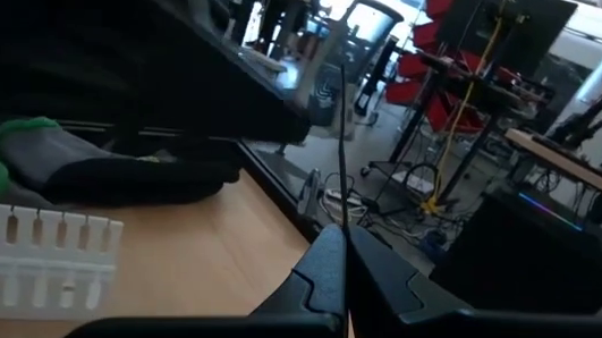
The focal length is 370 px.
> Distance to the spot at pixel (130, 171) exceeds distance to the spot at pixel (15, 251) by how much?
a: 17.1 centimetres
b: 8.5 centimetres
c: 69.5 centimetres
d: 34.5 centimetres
b
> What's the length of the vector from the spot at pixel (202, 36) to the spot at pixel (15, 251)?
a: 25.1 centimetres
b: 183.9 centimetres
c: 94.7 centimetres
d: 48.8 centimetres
a
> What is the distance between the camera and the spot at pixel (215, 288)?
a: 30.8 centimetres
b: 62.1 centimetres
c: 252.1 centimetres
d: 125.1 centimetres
a
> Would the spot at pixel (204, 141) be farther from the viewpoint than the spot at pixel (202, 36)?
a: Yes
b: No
a
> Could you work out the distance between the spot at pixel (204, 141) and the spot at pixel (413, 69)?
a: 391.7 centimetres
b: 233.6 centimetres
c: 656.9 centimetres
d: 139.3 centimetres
a
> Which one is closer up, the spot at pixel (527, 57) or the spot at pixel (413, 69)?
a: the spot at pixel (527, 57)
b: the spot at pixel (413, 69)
a
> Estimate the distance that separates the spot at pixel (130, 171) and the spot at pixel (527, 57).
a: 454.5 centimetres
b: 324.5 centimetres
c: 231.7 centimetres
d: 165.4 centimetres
c
